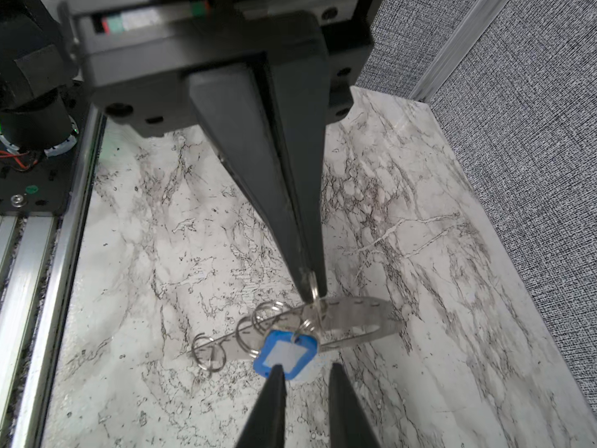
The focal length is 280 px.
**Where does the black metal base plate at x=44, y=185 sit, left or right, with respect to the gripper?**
left

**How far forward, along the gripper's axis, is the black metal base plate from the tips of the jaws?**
23 centimetres

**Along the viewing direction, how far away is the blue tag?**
12 centimetres

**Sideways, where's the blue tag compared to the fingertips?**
1 centimetre left

